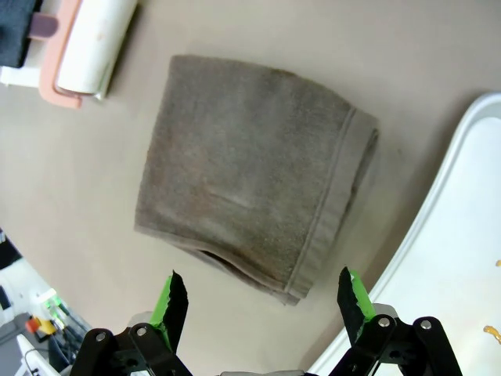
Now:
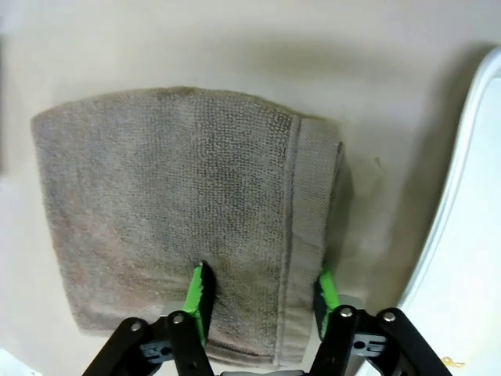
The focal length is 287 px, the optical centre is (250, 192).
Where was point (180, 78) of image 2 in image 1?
[283, 63]
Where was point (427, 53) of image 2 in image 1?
[440, 88]
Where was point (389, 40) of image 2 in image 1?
[416, 74]
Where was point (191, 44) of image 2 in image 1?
[296, 44]
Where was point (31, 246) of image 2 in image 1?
[116, 151]
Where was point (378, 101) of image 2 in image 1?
[401, 109]
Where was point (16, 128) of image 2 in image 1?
[144, 60]
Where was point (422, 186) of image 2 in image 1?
[420, 174]
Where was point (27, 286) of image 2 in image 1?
[91, 187]
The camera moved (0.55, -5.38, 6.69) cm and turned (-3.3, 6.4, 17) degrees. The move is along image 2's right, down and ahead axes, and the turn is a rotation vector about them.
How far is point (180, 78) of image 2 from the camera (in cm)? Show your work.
In image 1: (283, 63)
Lens distortion: too large to triangulate
Estimated depth ≈ 12.7 cm
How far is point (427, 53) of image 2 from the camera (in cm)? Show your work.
In image 1: (440, 88)
Lens distortion: too large to triangulate
Estimated depth ≈ 10.6 cm
